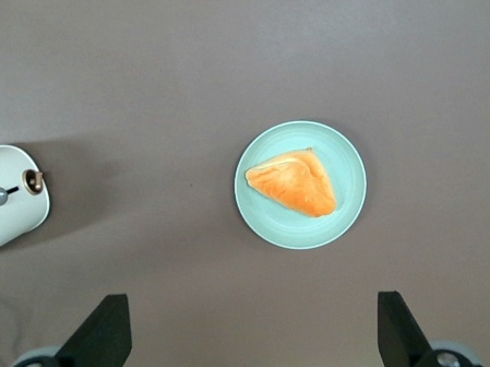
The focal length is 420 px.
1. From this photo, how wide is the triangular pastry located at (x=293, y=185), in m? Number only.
0.099
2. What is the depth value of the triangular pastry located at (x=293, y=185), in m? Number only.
0.614
